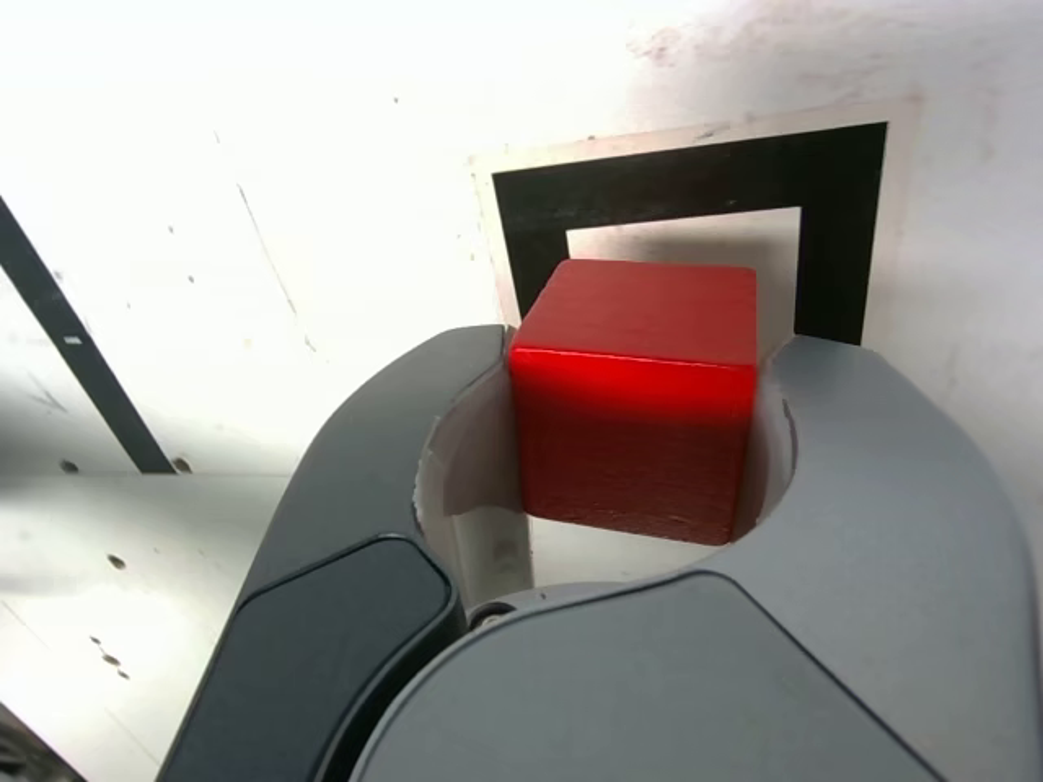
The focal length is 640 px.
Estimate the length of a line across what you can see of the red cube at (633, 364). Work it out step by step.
Actual size ~ 5.5 cm
Endpoints: (625, 532), (638, 262)
Apparent size = sqrt((638 - 625)**2 + (532 - 262)**2) = 270 px
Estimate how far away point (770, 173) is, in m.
0.159
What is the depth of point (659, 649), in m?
0.056
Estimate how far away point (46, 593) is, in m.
0.370
